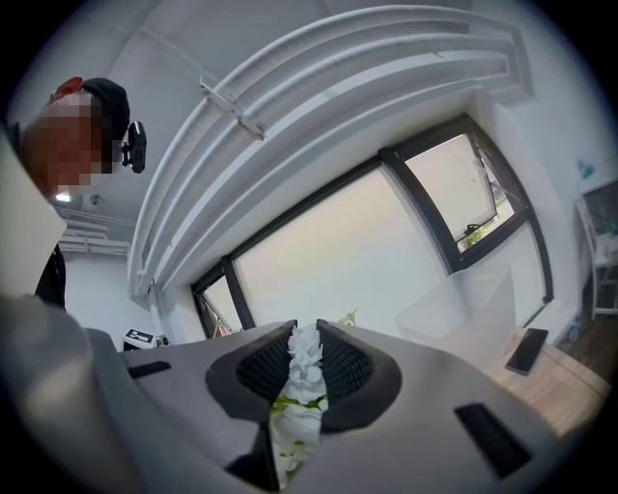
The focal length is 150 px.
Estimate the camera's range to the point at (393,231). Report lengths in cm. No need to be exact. 84
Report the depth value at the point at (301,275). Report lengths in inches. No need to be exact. 42
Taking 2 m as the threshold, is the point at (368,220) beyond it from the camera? no
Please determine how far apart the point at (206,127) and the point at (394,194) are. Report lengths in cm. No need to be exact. 111
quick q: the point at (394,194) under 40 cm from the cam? no
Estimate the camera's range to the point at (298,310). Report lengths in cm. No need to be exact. 107
